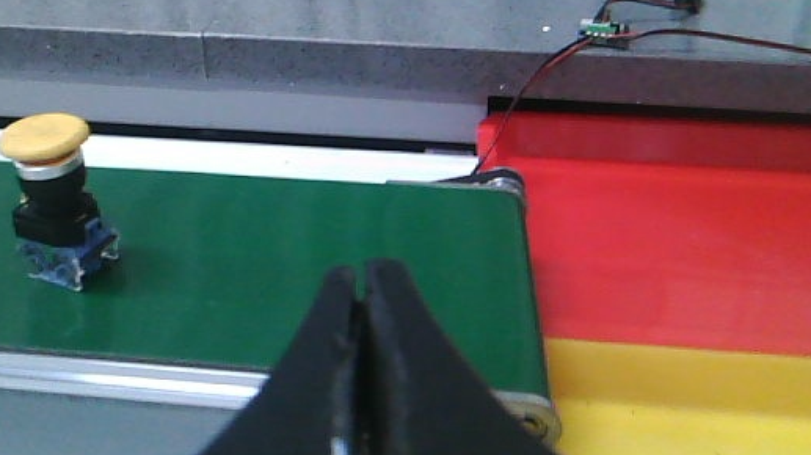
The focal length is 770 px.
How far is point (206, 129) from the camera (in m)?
0.642
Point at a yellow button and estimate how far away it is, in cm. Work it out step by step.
Position in the image: (41, 138)
Edge pixels: (0, 138), (85, 138)
Size in the image = 85 − 0 = 85 px
Real size ≈ 3.6 cm
Distance from the camera = focal length × real size ÷ size in the image = 770 × 3.6 ÷ 85 = 32.6 cm
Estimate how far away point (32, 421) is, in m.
0.379
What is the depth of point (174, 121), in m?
0.641
